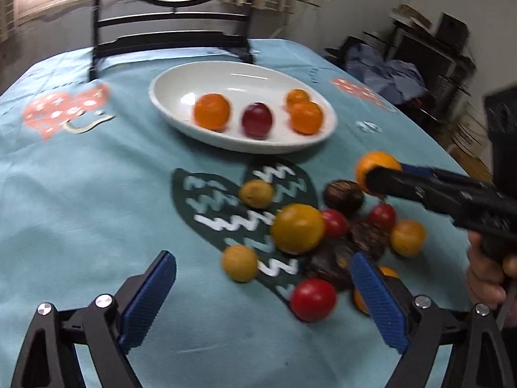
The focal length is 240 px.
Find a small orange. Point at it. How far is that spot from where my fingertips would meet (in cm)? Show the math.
Where the fingertips would meet: pixel (262, 248), depth ≈ 13.1 cm
Small orange: pixel (212, 109), depth ≈ 24.6 cm
Forward = object depth − fingertip depth = 24.6 − 13.1 = 11.5 cm
Right of the fingertips ≈ -5.5 cm
Down from the fingertips ≈ -11.8 cm
Straight-line distance = √(forward² + right² + down²) = √(11.5² + (-5.5)² + (-11.8)²) = 17.4 cm
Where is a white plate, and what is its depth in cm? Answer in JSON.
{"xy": [176, 90], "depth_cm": 31.3}
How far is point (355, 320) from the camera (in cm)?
15.1
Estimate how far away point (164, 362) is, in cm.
10.8
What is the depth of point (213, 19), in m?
0.921
